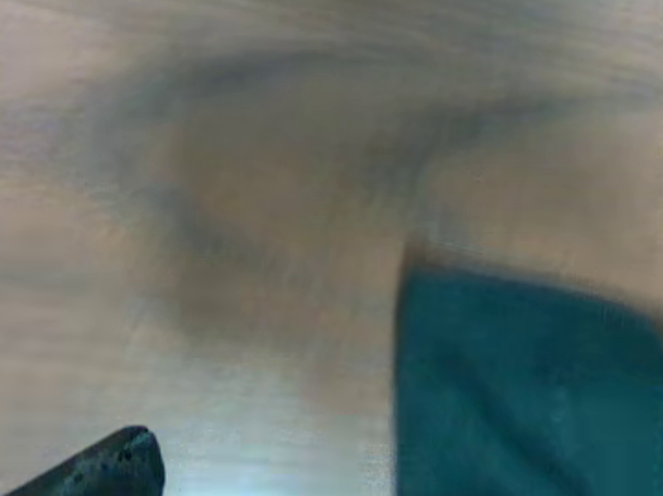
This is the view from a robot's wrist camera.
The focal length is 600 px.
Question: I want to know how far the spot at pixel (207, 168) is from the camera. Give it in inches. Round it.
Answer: 7 inches

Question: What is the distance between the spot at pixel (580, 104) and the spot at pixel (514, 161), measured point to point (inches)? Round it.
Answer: 1 inch

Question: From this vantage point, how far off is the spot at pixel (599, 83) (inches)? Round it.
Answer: 7 inches

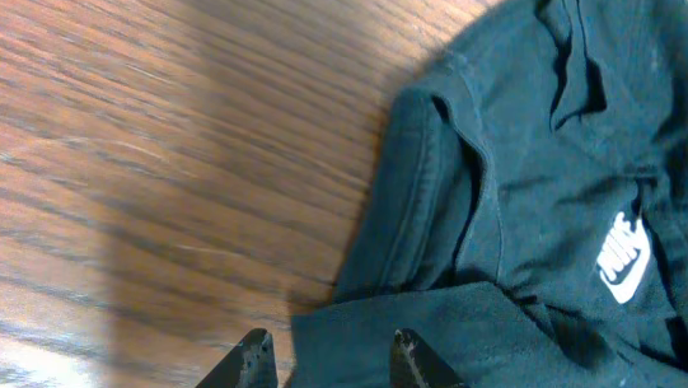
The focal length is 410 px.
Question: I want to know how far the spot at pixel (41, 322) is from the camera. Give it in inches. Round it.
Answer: 4 inches

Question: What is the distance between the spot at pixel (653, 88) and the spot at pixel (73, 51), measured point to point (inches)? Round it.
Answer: 8 inches

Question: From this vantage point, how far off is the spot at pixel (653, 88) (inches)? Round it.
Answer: 7 inches

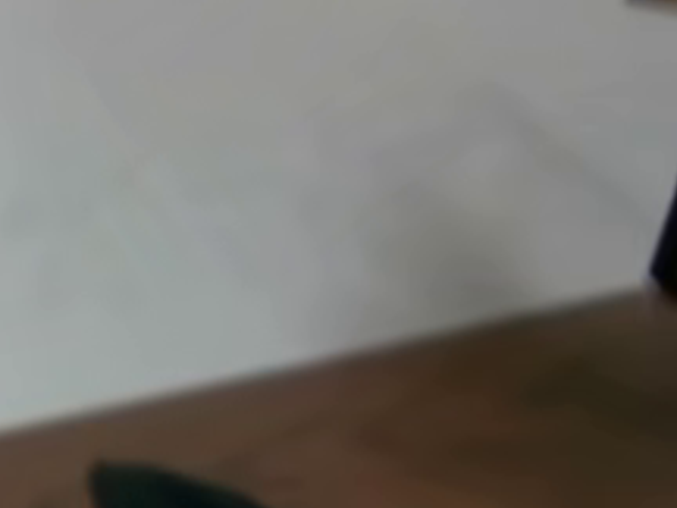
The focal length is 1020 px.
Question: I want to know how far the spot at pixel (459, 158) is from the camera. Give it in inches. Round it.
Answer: 29 inches

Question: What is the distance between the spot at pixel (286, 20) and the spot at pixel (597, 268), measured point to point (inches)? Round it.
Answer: 13 inches

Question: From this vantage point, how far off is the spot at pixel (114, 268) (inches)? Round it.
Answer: 26 inches

